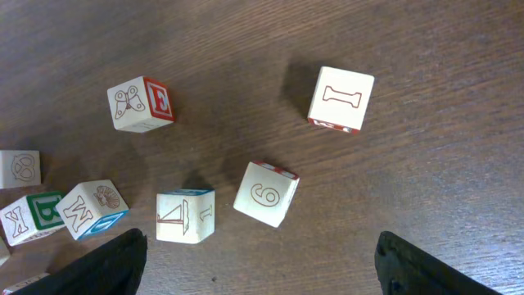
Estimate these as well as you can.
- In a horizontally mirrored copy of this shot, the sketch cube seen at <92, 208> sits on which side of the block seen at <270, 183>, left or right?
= right
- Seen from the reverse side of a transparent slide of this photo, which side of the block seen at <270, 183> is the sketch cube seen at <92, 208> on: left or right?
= right
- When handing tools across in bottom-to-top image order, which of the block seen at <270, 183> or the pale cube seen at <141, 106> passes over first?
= the block
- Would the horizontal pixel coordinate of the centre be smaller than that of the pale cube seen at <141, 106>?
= no
